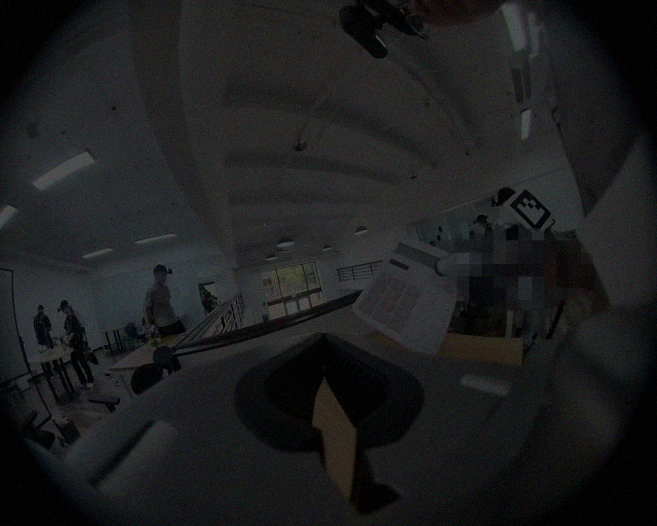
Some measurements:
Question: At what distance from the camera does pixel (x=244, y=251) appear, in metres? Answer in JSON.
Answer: {"estimate_m": 5.9}

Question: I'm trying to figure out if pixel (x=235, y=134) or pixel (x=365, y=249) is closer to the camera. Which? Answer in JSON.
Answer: {"estimate": "pixel (x=235, y=134)"}

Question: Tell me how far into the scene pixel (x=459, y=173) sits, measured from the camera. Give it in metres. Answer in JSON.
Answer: {"estimate_m": 3.5}

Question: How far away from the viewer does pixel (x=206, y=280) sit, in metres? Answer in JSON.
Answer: {"estimate_m": 4.2}

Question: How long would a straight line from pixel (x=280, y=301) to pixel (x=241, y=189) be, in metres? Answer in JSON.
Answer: {"estimate_m": 4.1}

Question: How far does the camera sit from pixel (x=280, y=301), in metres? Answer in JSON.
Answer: {"estimate_m": 5.8}

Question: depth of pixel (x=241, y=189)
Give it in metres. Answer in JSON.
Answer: {"estimate_m": 3.6}

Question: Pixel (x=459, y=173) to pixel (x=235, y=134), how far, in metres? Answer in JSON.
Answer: {"estimate_m": 5.9}

